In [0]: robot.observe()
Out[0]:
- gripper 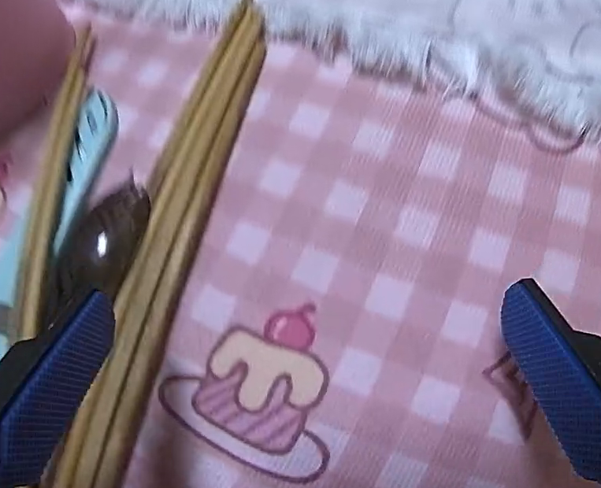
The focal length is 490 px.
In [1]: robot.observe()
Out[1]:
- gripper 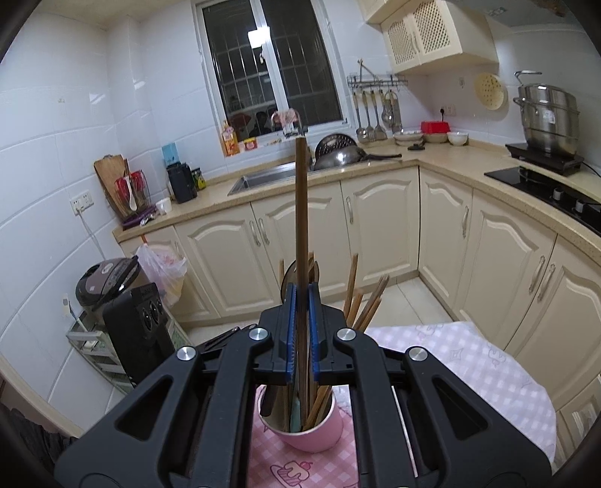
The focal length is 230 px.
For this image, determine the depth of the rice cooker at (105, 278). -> 0.62 m
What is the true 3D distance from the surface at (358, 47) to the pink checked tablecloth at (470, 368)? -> 1.82 m
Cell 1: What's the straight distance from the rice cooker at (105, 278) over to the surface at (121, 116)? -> 1.16 m
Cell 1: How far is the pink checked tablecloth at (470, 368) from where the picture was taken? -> 0.23 m
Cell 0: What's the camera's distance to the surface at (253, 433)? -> 0.14 m
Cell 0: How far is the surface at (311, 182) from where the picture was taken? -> 0.16 m
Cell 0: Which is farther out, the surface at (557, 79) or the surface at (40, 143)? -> the surface at (40, 143)
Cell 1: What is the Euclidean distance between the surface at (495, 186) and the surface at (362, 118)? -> 1.13 m
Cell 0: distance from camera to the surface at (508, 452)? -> 0.12 m
